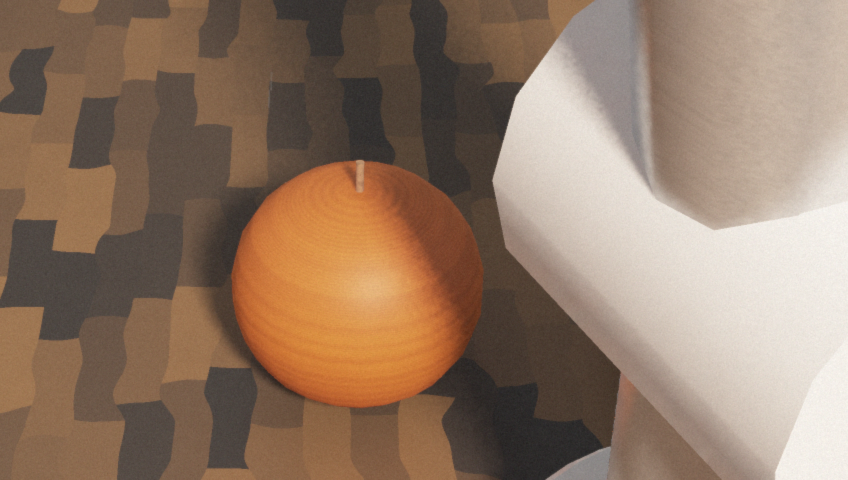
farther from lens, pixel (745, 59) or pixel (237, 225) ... Pixel (237, 225)
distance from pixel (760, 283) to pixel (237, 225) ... 32.7cm
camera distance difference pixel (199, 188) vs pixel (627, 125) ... 28.2cm
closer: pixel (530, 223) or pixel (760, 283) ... Pixel (760, 283)
